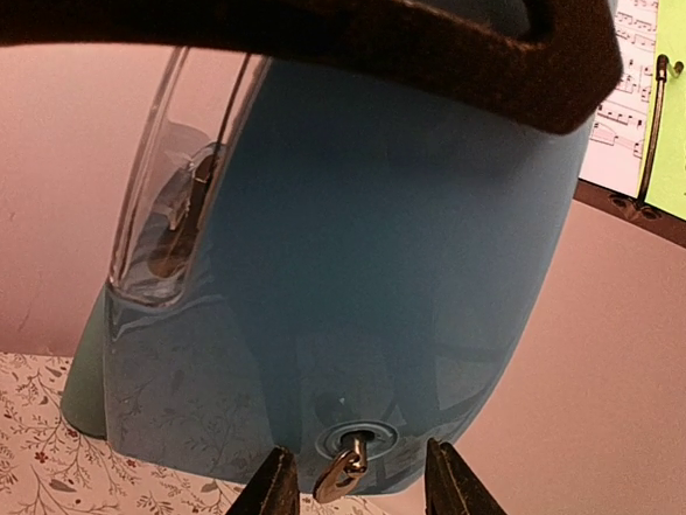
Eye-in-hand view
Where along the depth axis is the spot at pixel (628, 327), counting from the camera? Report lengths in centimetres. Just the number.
52.4
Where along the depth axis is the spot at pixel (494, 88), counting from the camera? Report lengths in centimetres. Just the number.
4.3
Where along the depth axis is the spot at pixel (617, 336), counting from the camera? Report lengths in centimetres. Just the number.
52.9
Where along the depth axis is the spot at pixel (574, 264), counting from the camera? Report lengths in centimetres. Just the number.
58.1
